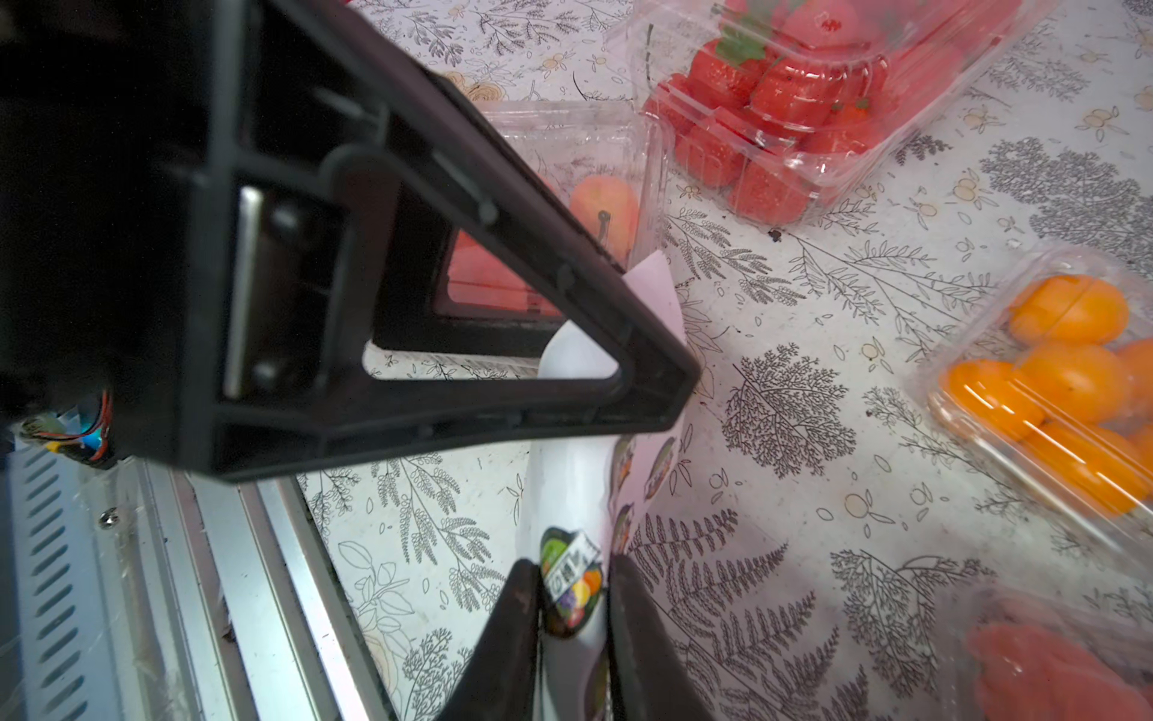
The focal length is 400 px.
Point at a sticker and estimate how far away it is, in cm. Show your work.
Location: (570, 557)
Opposite edges: (544, 583), (603, 579)
Size in pixels = sqrt((603 - 544)^2 + (583 - 579)^2) = 59 px
Real size ≈ 1.3 cm
Distance from the camera = focal length * real size / size in pixels = 400 * 1.3 / 59 = 8.8 cm
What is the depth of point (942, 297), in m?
0.209
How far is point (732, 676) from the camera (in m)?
0.156
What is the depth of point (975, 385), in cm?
16.0
